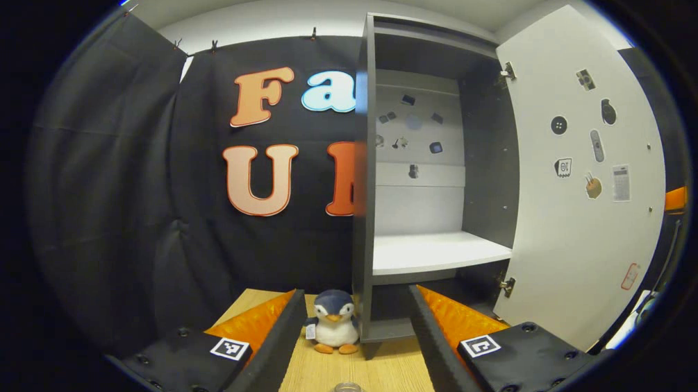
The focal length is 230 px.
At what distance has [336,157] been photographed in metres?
0.796

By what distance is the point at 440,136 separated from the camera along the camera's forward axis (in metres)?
0.664

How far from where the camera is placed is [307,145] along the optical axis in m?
0.809

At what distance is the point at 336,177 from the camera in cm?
80.2

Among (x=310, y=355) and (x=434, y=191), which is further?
(x=434, y=191)

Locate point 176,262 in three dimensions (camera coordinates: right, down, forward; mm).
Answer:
(-724, 321, 686)

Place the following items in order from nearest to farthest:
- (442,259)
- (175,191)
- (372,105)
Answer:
1. (372,105)
2. (442,259)
3. (175,191)

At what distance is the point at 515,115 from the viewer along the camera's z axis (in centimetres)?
39.1

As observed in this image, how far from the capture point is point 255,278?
2.690 ft

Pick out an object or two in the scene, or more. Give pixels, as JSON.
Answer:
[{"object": "desk", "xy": [389, 372]}]

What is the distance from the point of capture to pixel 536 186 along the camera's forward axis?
1.141 ft

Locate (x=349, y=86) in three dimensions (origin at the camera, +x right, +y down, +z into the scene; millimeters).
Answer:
(1, -532, 844)

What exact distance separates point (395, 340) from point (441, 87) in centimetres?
88.0

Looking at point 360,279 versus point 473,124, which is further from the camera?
point 473,124

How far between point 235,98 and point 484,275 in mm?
1190

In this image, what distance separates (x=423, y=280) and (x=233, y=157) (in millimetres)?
878

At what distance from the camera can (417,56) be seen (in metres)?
0.489

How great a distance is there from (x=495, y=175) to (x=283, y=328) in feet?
2.014
